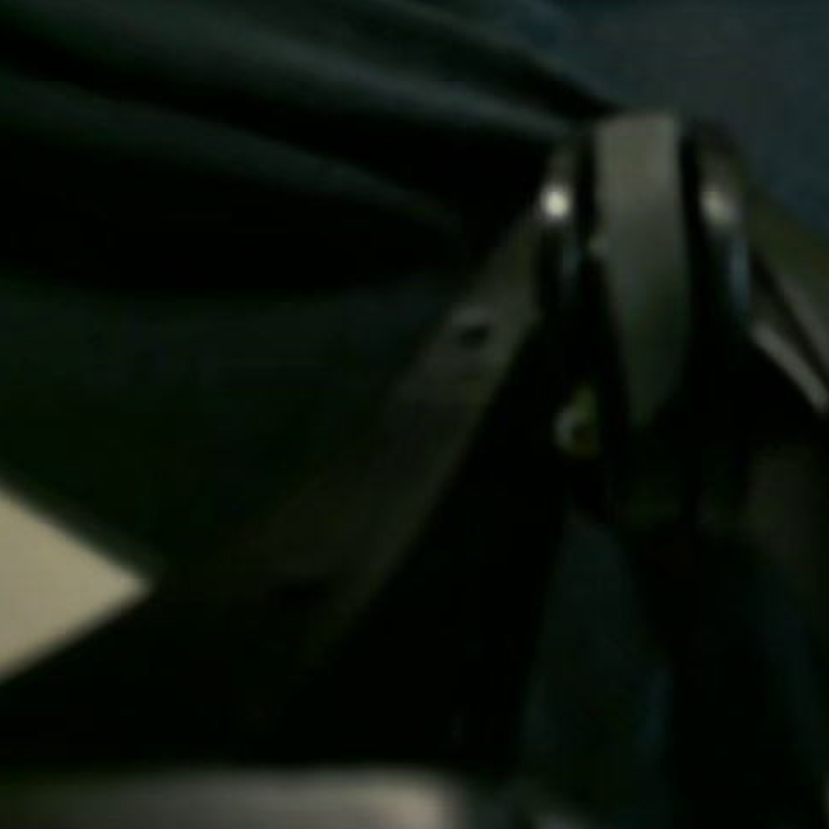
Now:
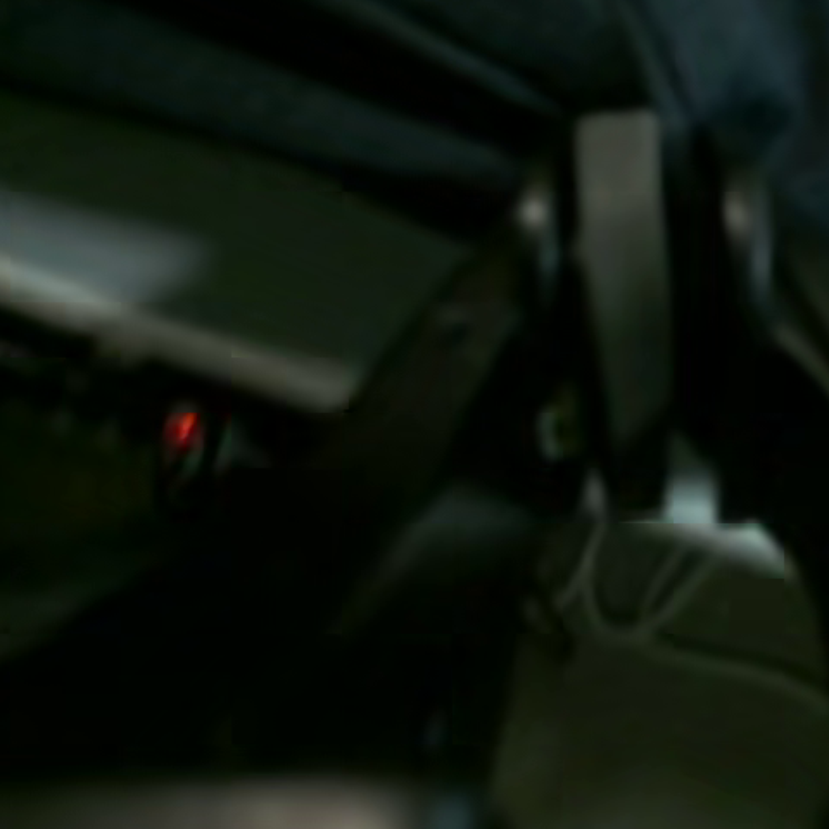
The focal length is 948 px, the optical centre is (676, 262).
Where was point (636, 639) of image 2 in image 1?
out of view
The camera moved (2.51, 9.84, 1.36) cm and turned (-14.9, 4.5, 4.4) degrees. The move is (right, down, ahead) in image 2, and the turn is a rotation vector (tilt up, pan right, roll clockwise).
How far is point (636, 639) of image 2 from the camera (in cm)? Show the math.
Match in image 1: out of view, so can't triangulate
Depth: about 84.7 cm
